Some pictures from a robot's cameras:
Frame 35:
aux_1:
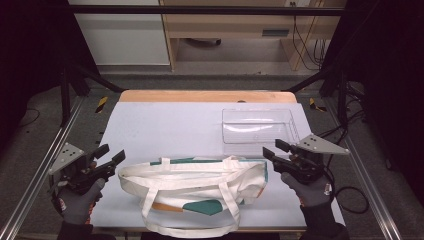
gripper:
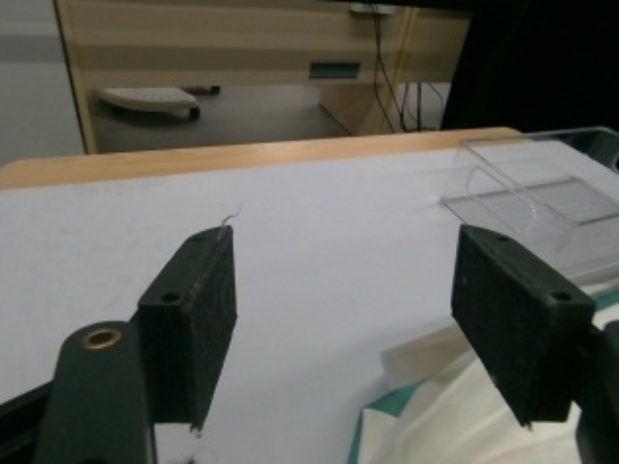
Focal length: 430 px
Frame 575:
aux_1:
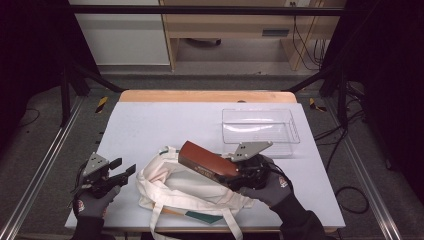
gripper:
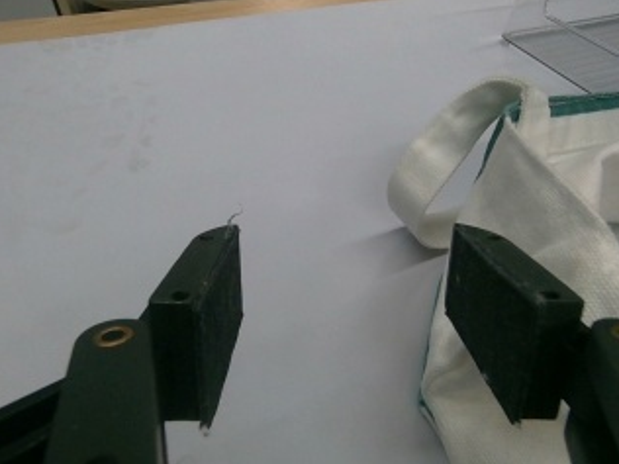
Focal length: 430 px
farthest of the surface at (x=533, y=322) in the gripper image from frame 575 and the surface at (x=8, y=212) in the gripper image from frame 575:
surface at (x=8, y=212) in the gripper image from frame 575
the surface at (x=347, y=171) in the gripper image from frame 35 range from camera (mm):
523
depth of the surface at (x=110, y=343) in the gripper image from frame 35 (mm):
64
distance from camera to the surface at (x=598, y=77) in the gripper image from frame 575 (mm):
343
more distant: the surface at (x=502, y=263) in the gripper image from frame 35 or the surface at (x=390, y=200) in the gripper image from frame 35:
surface at (x=390, y=200) in the gripper image from frame 35
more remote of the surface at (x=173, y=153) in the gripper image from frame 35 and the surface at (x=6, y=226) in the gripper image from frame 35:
surface at (x=173, y=153) in the gripper image from frame 35
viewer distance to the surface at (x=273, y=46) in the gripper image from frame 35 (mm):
1433
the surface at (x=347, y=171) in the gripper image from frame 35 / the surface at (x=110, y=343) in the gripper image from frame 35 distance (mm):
474
